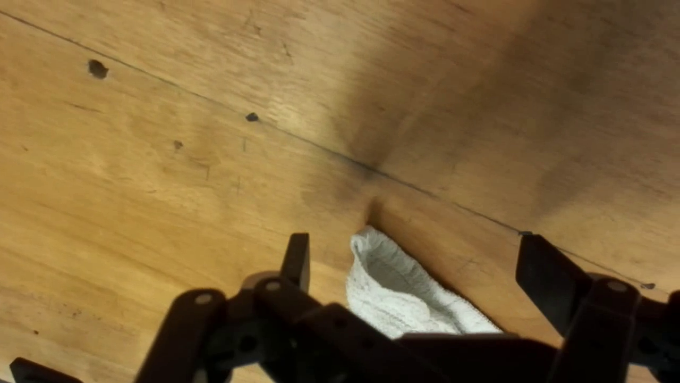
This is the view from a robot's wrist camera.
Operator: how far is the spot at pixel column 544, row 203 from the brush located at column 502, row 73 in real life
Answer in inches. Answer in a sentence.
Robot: I can't see the brush here.
Operator: Say whether the spot at pixel column 21, row 206 is located less than 22 inches from the camera that shot this.
Robot: Yep.
Operator: What distance is the spot at pixel column 436, row 94 from the camera at, in inches? Answer in a sentence.
Robot: The distance from the camera to the spot at pixel column 436, row 94 is 6.2 inches.
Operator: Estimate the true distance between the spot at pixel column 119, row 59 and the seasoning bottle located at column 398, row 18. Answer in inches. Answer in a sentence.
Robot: I can't find the seasoning bottle in this picture.
